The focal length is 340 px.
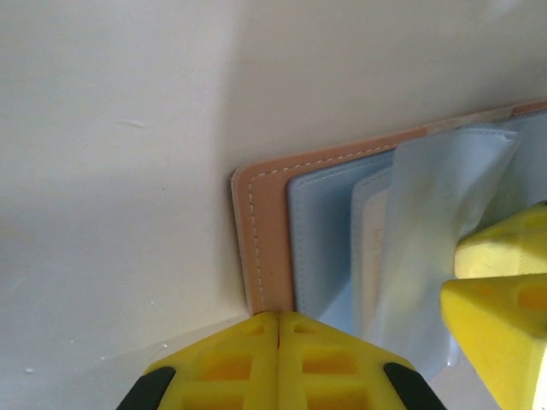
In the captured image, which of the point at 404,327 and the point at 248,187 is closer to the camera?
the point at 248,187

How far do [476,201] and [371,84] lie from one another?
0.063 m

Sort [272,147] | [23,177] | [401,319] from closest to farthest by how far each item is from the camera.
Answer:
[23,177] < [272,147] < [401,319]

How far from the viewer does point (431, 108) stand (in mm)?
100

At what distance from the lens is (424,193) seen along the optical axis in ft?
0.341

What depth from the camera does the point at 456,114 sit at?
0.106m

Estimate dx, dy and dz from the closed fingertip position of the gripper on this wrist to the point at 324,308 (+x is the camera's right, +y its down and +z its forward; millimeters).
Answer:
(13, -4, 4)

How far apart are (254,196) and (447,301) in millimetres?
71

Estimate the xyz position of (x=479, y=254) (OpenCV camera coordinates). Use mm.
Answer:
(72, 18, 117)

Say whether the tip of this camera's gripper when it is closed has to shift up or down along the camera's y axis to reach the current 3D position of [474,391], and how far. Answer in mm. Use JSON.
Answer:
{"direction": "down", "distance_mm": 69}

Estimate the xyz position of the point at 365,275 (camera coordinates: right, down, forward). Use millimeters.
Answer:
(28, 21, 102)

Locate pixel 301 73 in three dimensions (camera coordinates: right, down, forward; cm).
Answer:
(0.6, -3.0, 7.6)

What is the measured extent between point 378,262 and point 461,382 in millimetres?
120

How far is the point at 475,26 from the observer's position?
0.098 meters

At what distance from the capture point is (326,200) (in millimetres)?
88

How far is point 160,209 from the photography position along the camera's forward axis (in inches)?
2.79

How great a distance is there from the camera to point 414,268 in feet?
0.365

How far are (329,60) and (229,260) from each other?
5.4 cm

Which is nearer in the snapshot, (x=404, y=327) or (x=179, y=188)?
(x=179, y=188)

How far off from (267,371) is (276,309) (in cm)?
3.0

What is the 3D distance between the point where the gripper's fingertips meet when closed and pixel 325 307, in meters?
0.015

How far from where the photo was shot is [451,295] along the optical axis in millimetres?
101

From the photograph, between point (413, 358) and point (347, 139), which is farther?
point (413, 358)

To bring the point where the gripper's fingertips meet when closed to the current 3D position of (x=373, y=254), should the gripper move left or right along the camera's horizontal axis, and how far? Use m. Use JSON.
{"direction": "right", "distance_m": 0.028}

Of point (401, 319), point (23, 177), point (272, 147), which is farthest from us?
point (401, 319)

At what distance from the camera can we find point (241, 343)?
0.238 feet

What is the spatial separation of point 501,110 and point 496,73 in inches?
0.56
